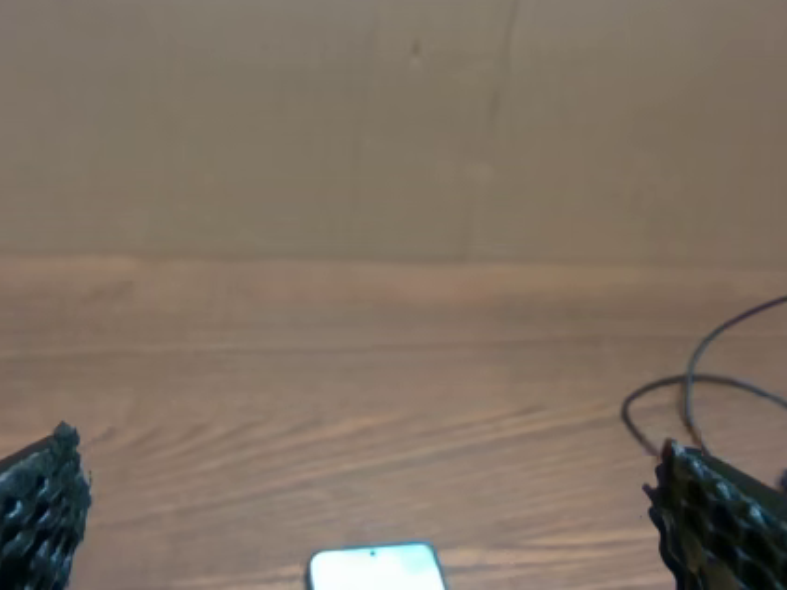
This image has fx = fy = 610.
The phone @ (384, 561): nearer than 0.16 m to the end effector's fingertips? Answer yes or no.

no

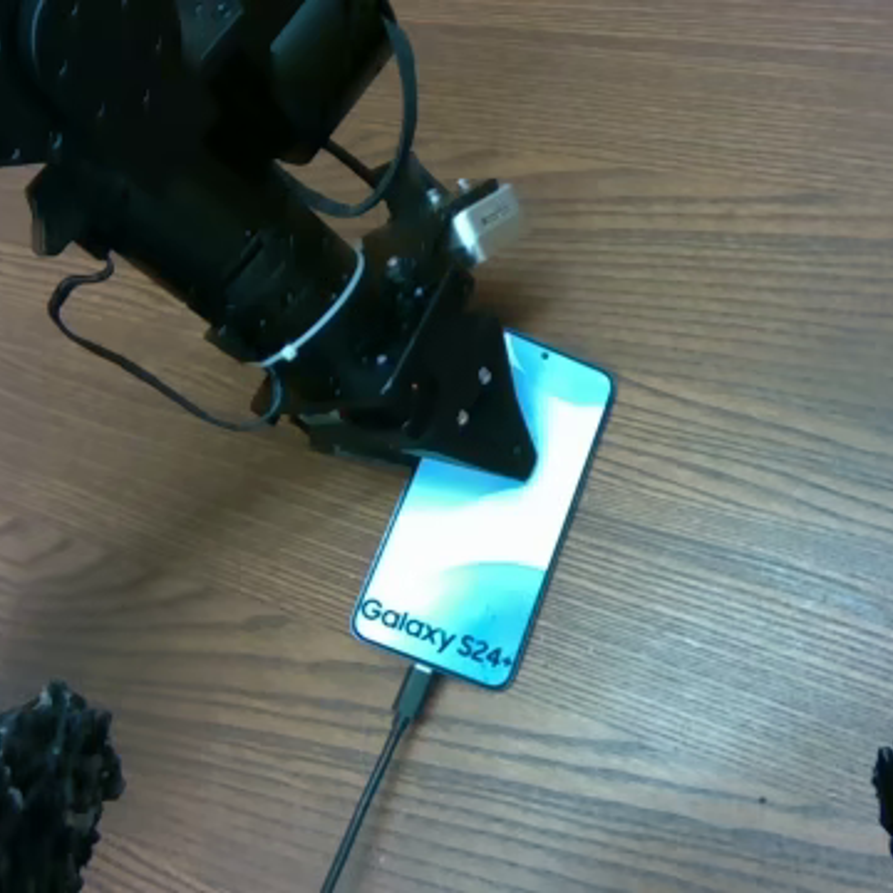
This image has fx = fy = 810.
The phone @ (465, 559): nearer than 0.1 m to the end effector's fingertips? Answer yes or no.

no

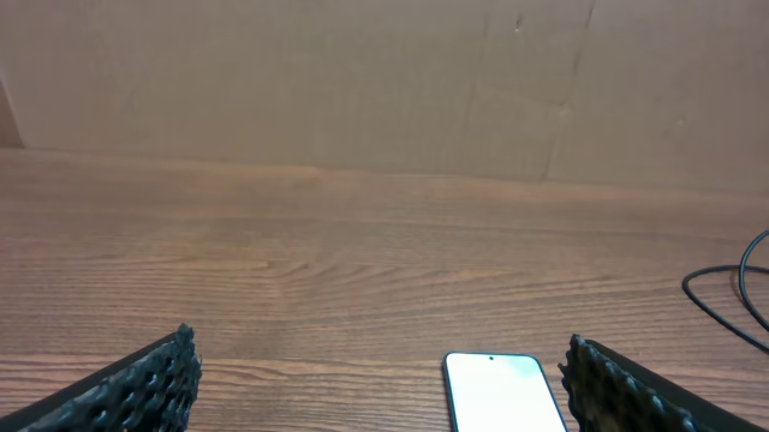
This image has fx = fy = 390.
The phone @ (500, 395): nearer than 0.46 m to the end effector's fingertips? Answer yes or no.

yes

